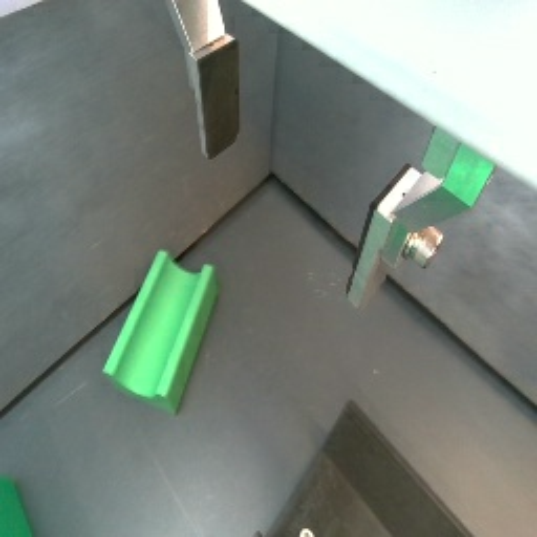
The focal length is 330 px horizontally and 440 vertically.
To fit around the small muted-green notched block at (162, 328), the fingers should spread six centimetres.
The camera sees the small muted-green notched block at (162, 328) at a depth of thirty centimetres.
